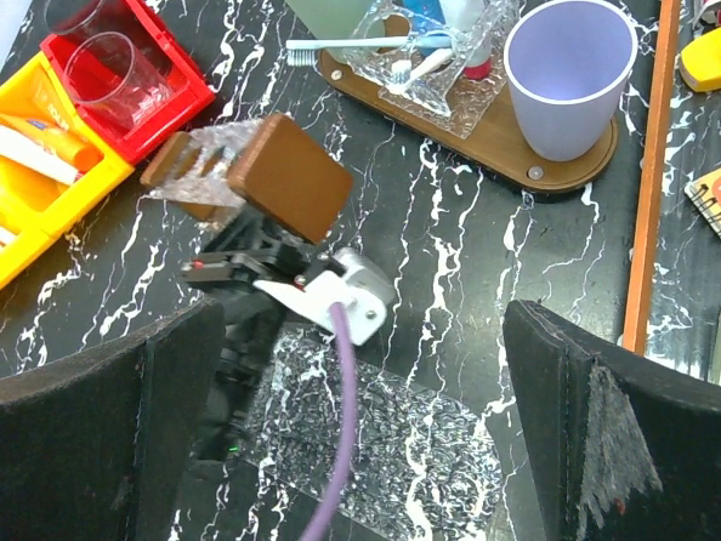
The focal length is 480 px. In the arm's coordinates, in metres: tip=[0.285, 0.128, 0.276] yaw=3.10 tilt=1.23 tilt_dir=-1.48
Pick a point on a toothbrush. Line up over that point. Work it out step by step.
Toothbrush: pixel (403, 77)
Where the gripper would land: (477, 373)
Gap right in the image ≈ -0.011 m
Gap up in the image ≈ 0.161 m
Image right, in the arm's axes = (cos(yaw), sin(yaw)) = (cos(3.10), sin(3.10)) = (-0.999, 0.042)
Image up, in the arm's axes = (-sin(yaw), cos(yaw)) = (-0.042, -0.999)
Move = gap right · image right + gap up · image up = -0.011 · (-0.999, 0.042) + 0.161 · (-0.042, -0.999) = (0.004, -0.161) m
New position = tip + move = (0.285, 0.128) + (0.004, -0.161) = (0.289, -0.033) m
Length of the move = √(0.004² + (-0.161)²) = 0.161 m
Lined up before the move (within 0.02 m)? 0.161 ≥ 0.02, so no
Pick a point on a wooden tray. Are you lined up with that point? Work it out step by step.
Wooden tray: pixel (498, 146)
Where the gripper would land: (477, 373)
Gap right in the image ≈ 0.034 m
Gap up in the image ≈ 0.184 m
Image right, in the arm's axes = (cos(yaw), sin(yaw)) = (cos(3.10), sin(3.10)) = (-0.999, 0.042)
Image up, in the arm's axes = (-sin(yaw), cos(yaw)) = (-0.042, -0.999)
Move = gap right · image right + gap up · image up = 0.034 · (-0.999, 0.042) + 0.184 · (-0.042, -0.999) = (-0.042, -0.182) m
New position = tip + move = (0.285, 0.128) + (-0.042, -0.182) = (0.243, -0.054) m
Length of the move = √((-0.042)² + (-0.182)²) = 0.187 m
Lined up (within 0.02 m)? 0.187 ≥ 0.02, so no
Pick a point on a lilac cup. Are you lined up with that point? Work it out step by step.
Lilac cup: pixel (571, 52)
Where the gripper would land: (477, 373)
Gap right in the image ≈ 0.093 m
Gap up in the image ≈ 0.209 m
Image right, in the arm's axes = (cos(yaw), sin(yaw)) = (cos(3.10), sin(3.10)) = (-0.999, 0.042)
Image up, in the arm's axes = (-sin(yaw), cos(yaw)) = (-0.042, -0.999)
Move = gap right · image right + gap up · image up = 0.093 · (-0.999, 0.042) + 0.209 · (-0.042, -0.999) = (-0.102, -0.205) m
New position = tip + move = (0.285, 0.128) + (-0.102, -0.205) = (0.183, -0.077) m
Length of the move = √((-0.102)² + (-0.205)²) = 0.229 m
Lined up (within 0.02 m)? 0.229 ≥ 0.02, so no
